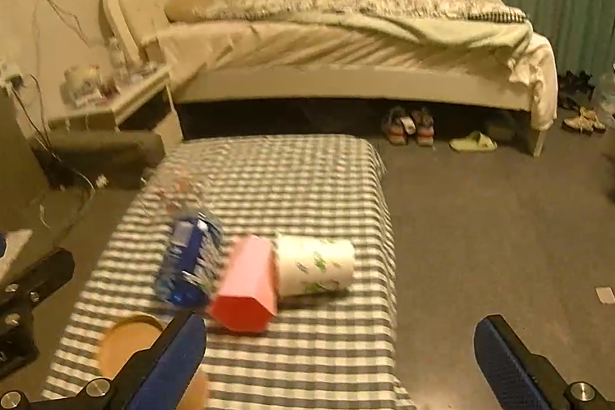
Q1. Sweeping your eyes across from the right edge, would the brown paper cup be seen before or after the midpoint?
[a] after [b] before
A1. [a]

Q2. Which way should the brown paper cup slide to get farther from the centre of the photo, right or left?
[a] right [b] left
A2. [b]

